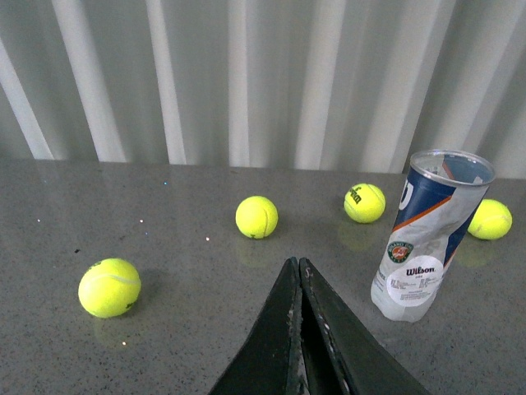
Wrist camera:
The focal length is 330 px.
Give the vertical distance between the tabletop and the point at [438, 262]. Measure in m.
It's 0.099 m up.
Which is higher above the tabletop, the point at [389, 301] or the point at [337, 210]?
The point at [389, 301] is higher.
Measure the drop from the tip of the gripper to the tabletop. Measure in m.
I'd estimate 0.262 m.
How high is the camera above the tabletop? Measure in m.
It's 0.335 m up.
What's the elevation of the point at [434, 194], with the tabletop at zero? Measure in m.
It's 0.188 m up.
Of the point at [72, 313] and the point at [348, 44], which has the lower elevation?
It's the point at [72, 313].
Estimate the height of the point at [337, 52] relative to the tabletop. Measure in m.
Its height is 0.249 m.
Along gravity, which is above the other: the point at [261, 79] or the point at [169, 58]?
The point at [169, 58] is higher.
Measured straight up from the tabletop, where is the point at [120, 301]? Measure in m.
Its height is 0.035 m.
